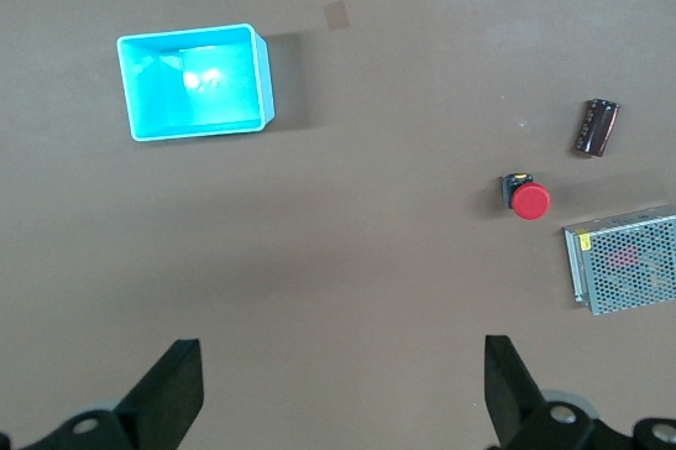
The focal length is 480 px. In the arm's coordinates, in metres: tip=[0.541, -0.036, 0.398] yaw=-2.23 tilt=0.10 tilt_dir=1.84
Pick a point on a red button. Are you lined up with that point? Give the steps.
Red button: pixel (533, 198)
Where the gripper would land: (386, 163)
Offset right in the picture: about 0.152 m
Offset up in the picture: about -0.026 m
Picture right, in the arm's axes = (cos(yaw), sin(yaw)) = (cos(-2.23), sin(-2.23)) = (-0.612, -0.790)
Picture up, in the arm's axes = (-sin(yaw), cos(yaw)) = (0.790, -0.612)
Move = offset right * picture right + offset up * picture up = 0.152 * (-0.612, -0.790) + (-0.026) * (0.790, -0.612) = (-0.114, -0.104) m
New position = tip + move = (0.541, -0.036) + (-0.114, -0.104) = (0.427, -0.140) m
Length of the move = sqrt((-0.114)^2 + (-0.104)^2) = 0.154 m
Lined up (within 0.02 m)? 0.154 >= 0.02, so no
